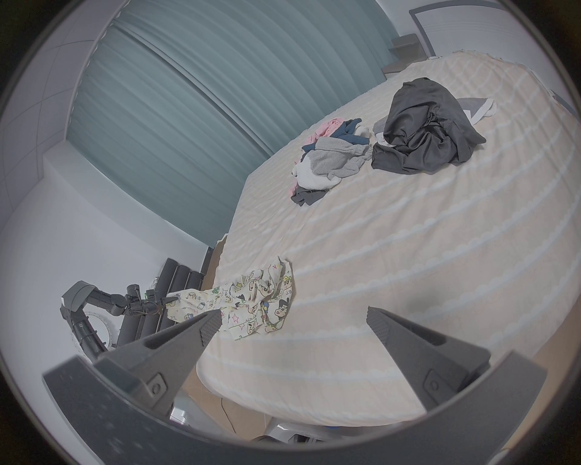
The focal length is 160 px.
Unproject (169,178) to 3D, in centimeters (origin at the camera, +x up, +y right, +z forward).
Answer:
(60.9, -136.4, 144.2)

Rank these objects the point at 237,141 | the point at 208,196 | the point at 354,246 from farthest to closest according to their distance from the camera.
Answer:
the point at 208,196
the point at 237,141
the point at 354,246

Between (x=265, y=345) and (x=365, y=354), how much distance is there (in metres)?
0.23

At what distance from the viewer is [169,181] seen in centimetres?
146.5

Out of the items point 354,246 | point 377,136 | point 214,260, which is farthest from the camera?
point 214,260

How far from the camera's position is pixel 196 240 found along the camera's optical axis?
2.09 metres

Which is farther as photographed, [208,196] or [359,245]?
[208,196]

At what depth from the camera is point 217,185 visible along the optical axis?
1629mm

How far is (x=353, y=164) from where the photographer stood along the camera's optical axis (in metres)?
0.46

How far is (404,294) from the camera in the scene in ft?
0.70

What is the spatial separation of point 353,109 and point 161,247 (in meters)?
2.39

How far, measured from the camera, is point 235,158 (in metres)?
1.44

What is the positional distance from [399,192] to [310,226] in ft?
0.84

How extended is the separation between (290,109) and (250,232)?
117.5cm

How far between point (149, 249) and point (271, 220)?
1.88 metres

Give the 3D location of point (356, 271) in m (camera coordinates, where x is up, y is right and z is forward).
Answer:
(-0.078, 0.133, 0.298)

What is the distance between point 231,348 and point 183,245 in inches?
78.68

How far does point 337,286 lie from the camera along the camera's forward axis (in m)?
0.31

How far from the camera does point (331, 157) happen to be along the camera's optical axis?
0.47 meters

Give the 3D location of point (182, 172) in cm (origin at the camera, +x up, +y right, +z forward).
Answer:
(65.1, -117.6, 143.7)

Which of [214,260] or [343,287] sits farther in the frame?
[214,260]

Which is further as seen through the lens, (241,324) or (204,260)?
(204,260)

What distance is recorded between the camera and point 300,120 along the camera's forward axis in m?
1.23
